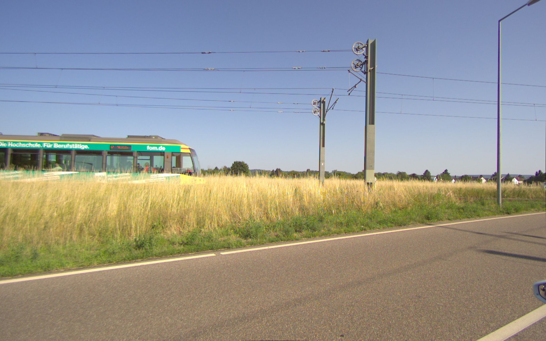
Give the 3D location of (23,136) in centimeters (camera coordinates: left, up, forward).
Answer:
(1494, 205, 1660)

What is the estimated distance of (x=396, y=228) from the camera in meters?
7.59

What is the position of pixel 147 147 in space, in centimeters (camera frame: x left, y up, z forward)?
(763, 147, 1679)

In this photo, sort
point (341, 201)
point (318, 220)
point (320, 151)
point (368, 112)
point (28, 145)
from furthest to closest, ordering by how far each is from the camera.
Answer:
point (320, 151) → point (28, 145) → point (368, 112) → point (341, 201) → point (318, 220)

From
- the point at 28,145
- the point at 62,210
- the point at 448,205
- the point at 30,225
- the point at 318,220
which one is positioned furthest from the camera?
the point at 28,145

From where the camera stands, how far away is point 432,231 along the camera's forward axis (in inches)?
284

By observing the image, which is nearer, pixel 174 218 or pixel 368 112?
pixel 174 218

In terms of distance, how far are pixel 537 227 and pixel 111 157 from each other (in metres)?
21.8

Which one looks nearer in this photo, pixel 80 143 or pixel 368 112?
pixel 368 112

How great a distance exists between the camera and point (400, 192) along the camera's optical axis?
36.6 feet

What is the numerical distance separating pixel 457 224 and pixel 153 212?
27.6ft

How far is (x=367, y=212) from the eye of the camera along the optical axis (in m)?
9.16

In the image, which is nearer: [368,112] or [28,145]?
[368,112]

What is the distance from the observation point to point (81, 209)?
21.4 feet

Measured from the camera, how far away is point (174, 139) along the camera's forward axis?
17132mm

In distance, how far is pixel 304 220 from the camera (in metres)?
7.40

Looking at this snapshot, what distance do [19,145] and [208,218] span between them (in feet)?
53.5

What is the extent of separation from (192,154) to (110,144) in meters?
4.93

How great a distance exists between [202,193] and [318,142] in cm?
1469

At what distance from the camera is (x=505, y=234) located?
700cm

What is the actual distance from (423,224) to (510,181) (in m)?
21.9

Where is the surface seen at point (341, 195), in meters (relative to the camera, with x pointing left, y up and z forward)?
(-2.40, -0.81, 10.06)

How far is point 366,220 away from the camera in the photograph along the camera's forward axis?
25.5 ft
